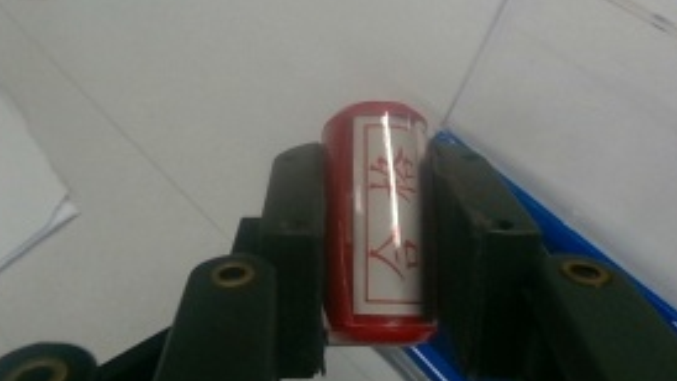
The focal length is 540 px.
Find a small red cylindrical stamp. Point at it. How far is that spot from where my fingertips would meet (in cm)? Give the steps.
Where the fingertips would meet: at (370, 189), depth ≈ 11.2 cm
Small red cylindrical stamp: at (374, 137), depth ≈ 9.9 cm
Ahead = object depth - fingertip depth = 9.9 - 11.2 = -1.3 cm
Right of the fingertips ≈ 0.0 cm
Down from the fingertips ≈ -1.0 cm
Total distance = √(ahead² + right² + down²) = √((-1.3)² + 0.0² + (-1.0)²) = 1.6 cm
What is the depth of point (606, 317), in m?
0.062
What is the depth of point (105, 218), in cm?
24.3
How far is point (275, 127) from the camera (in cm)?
26.7
